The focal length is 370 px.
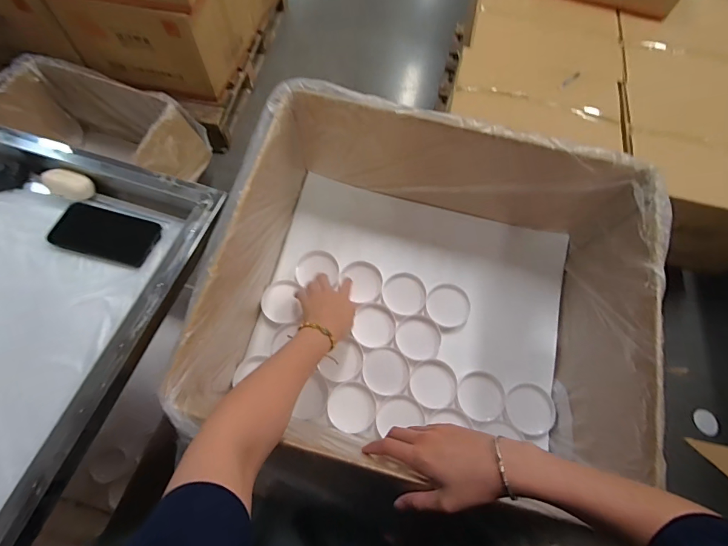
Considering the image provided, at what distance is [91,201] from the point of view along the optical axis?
57.2 centimetres

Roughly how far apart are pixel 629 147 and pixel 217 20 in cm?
148.4

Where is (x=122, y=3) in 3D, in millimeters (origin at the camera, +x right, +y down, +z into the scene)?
(-815, -911, 1240)

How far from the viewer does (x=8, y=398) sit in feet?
1.473

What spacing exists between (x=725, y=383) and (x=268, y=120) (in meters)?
1.841

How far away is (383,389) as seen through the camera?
60.6cm

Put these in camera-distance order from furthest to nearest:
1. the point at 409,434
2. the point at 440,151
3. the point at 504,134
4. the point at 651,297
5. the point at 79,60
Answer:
the point at 79,60, the point at 440,151, the point at 504,134, the point at 651,297, the point at 409,434

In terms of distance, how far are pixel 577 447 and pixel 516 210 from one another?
0.393 m

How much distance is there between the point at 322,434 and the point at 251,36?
181.2 cm

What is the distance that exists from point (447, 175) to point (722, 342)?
145.3 centimetres

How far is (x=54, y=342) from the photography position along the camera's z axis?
478 mm

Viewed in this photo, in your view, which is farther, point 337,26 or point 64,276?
point 337,26

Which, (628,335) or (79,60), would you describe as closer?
(628,335)

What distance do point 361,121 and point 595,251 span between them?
43.3 cm

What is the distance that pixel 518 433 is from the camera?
575 mm

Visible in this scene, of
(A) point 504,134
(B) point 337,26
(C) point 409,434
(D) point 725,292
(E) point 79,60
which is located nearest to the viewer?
(C) point 409,434

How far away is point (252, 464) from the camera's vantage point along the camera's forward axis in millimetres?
314

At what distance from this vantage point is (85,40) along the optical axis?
1.381 metres

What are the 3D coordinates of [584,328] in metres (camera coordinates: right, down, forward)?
(0.349, 0.089, 0.583)

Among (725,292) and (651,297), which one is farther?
(725,292)

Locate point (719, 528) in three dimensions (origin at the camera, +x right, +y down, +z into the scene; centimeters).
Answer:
(30.7, 22.0, 31.7)

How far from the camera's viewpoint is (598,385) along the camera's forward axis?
1.672ft

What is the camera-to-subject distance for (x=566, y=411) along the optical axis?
1.867 feet
